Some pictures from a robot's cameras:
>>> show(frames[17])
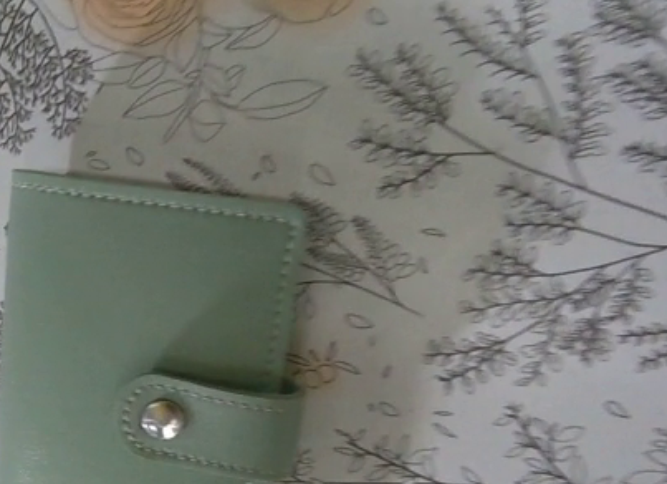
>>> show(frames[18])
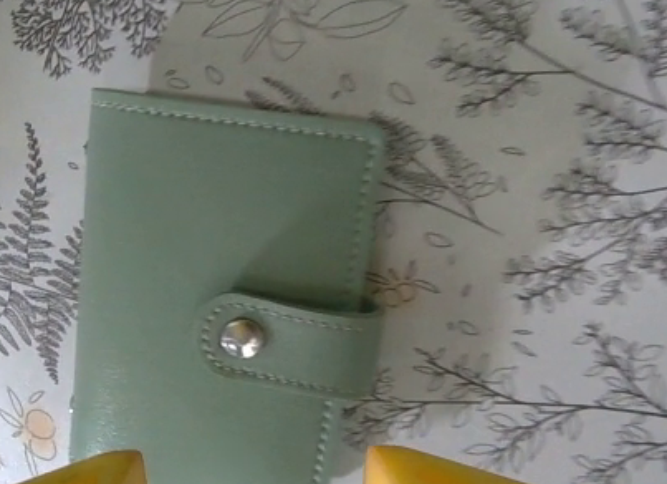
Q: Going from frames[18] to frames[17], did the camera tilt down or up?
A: Up.
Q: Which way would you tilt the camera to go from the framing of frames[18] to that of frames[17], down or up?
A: Up.
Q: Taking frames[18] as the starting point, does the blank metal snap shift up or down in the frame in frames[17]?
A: Down.
